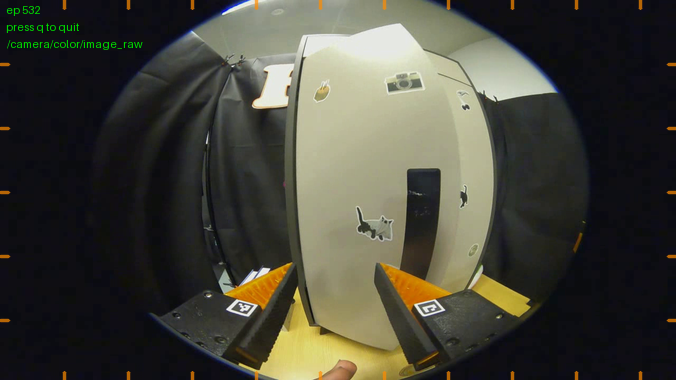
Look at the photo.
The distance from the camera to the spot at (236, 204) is 61.6 cm.
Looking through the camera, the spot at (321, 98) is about 25.6 cm away.
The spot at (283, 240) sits 67.3 cm from the camera.
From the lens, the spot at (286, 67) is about 55.6 cm away.
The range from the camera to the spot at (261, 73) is 54.9 cm.
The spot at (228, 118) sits 56.6 cm from the camera.
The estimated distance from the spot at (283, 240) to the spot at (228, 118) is 65.6 cm.
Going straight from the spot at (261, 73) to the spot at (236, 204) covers 70.2 cm.
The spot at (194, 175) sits 48.8 cm from the camera.
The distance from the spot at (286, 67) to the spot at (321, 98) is 59.6 cm.
